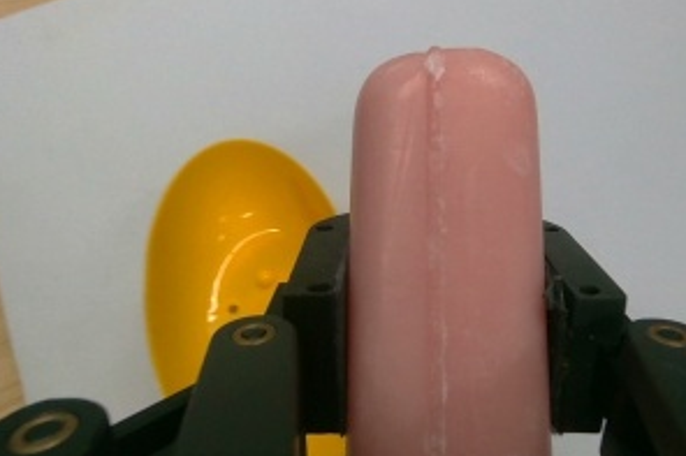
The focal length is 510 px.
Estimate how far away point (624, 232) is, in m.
0.24
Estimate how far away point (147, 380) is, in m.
0.21
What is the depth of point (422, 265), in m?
0.08
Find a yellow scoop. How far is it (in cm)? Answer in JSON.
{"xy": [246, 202], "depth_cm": 19.9}
